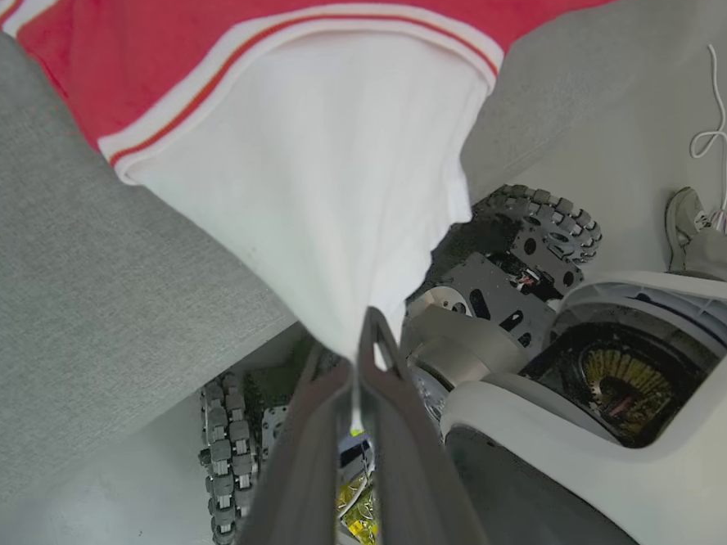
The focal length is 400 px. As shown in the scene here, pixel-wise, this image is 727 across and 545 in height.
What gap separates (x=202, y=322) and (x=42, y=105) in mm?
123

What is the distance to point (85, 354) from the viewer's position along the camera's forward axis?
191 mm

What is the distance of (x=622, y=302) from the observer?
1.001 feet

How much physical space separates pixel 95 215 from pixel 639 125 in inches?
42.17

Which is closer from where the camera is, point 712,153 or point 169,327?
point 169,327

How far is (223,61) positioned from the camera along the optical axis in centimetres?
16.3

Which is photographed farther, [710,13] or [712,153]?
[712,153]

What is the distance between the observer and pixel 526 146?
316 mm

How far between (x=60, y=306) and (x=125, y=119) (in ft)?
0.308

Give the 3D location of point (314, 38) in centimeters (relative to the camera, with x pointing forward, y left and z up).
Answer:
(16.4, 2.0, 9.7)

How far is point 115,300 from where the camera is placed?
0.193 meters

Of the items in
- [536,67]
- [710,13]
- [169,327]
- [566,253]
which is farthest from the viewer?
[566,253]

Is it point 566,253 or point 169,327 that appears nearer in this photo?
point 169,327

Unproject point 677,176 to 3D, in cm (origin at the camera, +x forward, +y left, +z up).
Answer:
(97.7, -76.3, 23.4)

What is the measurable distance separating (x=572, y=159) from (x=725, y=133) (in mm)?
617

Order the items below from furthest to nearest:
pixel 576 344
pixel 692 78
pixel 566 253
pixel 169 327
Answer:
pixel 692 78 → pixel 566 253 → pixel 576 344 → pixel 169 327

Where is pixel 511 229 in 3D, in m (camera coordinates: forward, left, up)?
(0.568, -0.208, 0.060)

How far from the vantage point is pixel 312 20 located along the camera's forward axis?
0.164 metres

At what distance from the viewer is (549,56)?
0.984 ft

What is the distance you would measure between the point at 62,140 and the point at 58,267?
58mm

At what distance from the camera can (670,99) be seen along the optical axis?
0.939m

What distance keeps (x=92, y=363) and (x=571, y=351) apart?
1.159ft

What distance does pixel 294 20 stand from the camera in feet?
0.532
